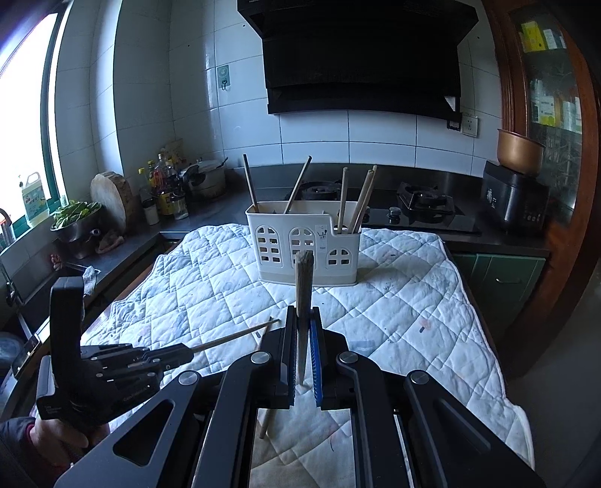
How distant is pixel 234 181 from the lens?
1.16 meters

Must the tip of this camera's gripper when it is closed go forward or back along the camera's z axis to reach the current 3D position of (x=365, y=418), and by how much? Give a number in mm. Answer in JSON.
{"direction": "back", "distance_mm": 78}

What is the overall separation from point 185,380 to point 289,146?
114.6 centimetres

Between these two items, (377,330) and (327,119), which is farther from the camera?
(327,119)

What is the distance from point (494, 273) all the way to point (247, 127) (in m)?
1.26

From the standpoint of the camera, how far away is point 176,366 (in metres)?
0.19

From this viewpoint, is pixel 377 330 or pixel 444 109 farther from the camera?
pixel 444 109

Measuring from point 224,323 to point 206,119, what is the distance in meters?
1.15

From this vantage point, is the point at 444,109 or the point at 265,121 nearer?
the point at 444,109

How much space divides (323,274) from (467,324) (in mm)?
276

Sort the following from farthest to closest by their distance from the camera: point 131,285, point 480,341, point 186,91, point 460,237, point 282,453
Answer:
1. point 186,91
2. point 460,237
3. point 131,285
4. point 480,341
5. point 282,453

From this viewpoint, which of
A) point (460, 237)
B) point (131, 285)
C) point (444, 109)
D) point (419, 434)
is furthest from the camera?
point (444, 109)

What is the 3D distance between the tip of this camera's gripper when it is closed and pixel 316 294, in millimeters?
282

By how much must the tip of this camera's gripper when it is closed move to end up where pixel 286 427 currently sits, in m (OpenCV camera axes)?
(-0.016, 0.158, 0.080)

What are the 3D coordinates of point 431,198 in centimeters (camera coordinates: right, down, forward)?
(50.1, -21.6, 75.7)

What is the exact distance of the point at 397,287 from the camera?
0.40 metres

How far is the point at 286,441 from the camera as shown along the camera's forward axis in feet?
0.64

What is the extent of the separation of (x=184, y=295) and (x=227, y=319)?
0.13 metres

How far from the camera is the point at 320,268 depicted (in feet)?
1.34

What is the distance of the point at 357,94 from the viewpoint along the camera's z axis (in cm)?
80.2

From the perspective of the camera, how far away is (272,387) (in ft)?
0.23

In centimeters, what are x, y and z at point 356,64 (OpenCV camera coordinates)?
(23.8, -80.3, 70.0)

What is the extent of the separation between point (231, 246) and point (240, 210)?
0.35m

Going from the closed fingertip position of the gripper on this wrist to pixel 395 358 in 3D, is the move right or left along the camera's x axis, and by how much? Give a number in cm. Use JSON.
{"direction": "right", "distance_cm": 13.1}

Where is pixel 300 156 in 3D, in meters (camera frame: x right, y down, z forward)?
(0.006, -0.488, 1.067)

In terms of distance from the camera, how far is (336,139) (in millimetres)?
988

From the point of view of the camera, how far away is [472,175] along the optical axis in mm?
895
